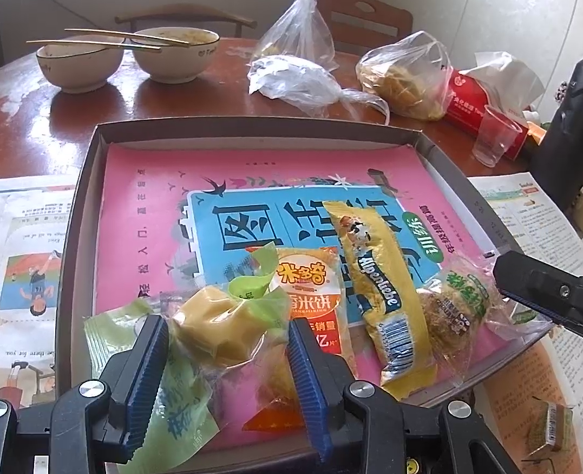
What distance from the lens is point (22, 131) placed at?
0.246 metres

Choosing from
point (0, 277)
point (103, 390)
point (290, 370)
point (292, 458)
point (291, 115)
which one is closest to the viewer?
point (103, 390)

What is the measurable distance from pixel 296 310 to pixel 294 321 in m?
0.031

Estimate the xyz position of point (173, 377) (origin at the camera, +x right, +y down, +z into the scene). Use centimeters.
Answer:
(-4.2, 5.3, 11.1)

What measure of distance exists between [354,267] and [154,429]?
0.413 feet

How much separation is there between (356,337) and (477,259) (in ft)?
0.391

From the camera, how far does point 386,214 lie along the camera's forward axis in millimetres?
255

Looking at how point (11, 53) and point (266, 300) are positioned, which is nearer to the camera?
point (266, 300)

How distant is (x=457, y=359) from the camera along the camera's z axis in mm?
160

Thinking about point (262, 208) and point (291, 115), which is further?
point (291, 115)

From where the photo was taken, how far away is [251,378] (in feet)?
0.391

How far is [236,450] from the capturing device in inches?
4.64

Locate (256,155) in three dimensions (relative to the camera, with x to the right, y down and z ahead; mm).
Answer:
(-27, -66, 265)

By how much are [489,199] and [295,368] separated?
350 mm

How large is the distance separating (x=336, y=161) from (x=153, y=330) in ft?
0.743

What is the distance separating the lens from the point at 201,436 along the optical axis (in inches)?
3.95

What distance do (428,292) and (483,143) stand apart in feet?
1.180

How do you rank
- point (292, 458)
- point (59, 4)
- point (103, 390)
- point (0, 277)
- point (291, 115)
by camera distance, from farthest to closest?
point (59, 4) → point (291, 115) → point (0, 277) → point (292, 458) → point (103, 390)

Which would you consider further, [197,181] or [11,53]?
[11,53]

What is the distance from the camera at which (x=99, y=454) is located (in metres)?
0.055

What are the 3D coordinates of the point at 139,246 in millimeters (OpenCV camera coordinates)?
(-86, 5, 178)

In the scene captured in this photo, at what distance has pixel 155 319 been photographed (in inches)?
4.19

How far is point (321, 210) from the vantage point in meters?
0.237
